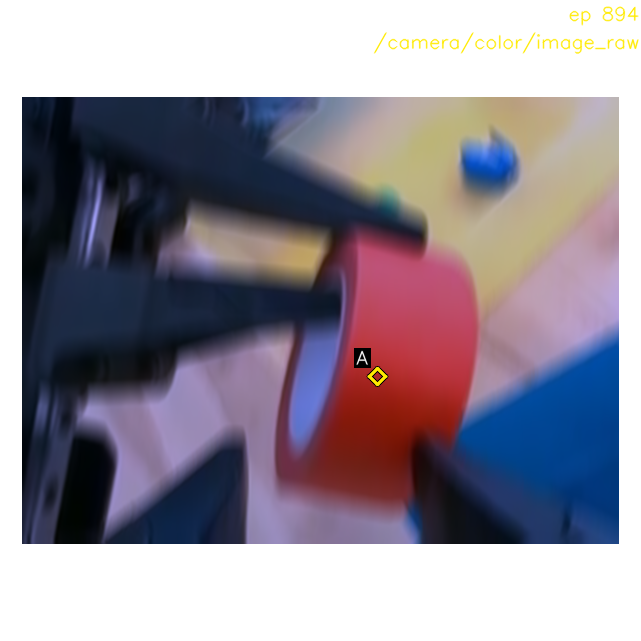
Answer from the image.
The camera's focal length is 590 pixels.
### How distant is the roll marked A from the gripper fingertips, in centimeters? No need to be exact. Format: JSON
{"estimate_cm": 2}

